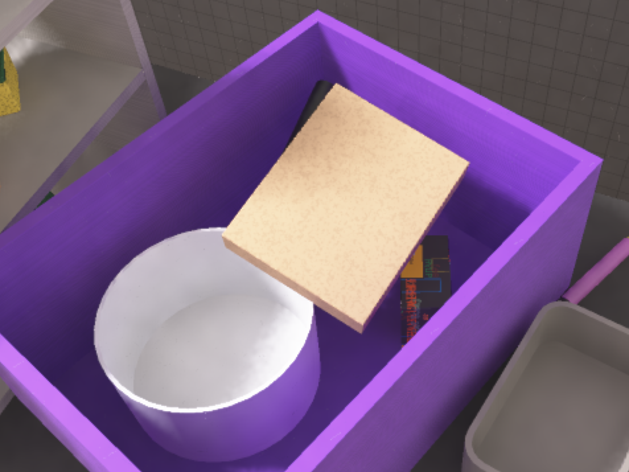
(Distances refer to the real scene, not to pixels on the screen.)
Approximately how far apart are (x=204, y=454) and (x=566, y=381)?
306 millimetres

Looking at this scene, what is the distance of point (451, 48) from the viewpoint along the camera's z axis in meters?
1.207

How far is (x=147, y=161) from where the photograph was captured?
67.1 cm

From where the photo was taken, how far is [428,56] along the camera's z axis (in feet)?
4.065

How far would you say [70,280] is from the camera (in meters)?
0.676

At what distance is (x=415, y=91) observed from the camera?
2.299 feet

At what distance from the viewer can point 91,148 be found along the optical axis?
0.891 meters

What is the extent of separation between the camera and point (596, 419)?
652 millimetres

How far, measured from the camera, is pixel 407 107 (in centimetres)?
72.4

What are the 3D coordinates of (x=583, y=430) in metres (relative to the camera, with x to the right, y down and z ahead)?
(0.219, 0.159, 0.647)

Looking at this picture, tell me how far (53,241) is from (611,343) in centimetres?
45.3

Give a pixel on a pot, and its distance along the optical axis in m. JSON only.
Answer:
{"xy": [209, 344], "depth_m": 0.729}

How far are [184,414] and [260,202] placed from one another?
168 millimetres

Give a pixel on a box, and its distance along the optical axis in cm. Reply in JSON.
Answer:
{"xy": [346, 206], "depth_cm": 63.3}

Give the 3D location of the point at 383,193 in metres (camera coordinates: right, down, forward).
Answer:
(0.055, -0.033, 0.637)
